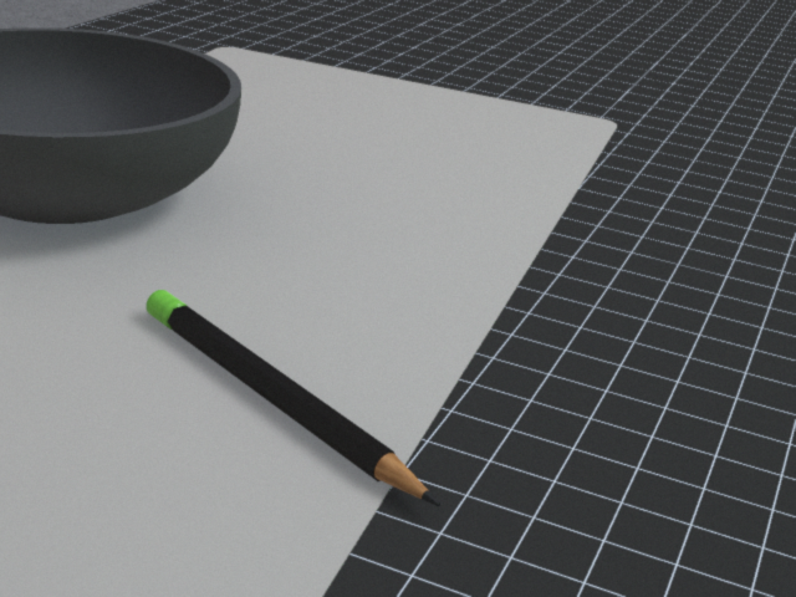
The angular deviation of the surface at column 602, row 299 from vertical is 90°.
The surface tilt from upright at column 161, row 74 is 13°.
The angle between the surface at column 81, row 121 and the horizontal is 40°.
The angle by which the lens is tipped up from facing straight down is 64°.
